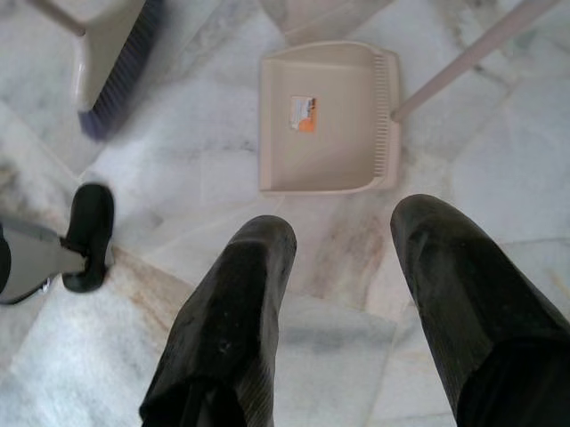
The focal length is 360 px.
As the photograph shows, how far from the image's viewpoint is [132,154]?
2.137 feet

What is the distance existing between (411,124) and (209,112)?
0.374 m

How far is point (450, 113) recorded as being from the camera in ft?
2.242

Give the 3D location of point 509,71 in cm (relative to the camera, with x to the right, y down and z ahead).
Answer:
(43.3, -26.8, 69.9)

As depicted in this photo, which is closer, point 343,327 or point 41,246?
point 41,246

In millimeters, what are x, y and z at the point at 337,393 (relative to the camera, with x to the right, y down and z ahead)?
(97, 348, 677)

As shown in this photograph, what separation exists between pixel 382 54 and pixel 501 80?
0.805ft

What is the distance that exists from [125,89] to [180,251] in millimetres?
305

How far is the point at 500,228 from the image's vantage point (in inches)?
27.70

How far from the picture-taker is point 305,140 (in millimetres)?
659

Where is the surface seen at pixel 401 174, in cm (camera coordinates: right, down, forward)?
(21.5, -6.5, 67.8)

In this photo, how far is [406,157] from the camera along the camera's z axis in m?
0.676

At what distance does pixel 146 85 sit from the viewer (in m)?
0.649

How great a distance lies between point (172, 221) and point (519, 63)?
0.731 m

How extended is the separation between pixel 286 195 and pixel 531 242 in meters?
0.494

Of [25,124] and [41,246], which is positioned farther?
[25,124]

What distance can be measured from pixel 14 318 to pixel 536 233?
991mm

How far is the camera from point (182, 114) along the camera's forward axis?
0.655m

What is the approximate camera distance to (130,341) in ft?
2.140

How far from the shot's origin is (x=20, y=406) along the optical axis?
641mm

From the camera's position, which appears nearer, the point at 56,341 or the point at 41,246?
the point at 41,246
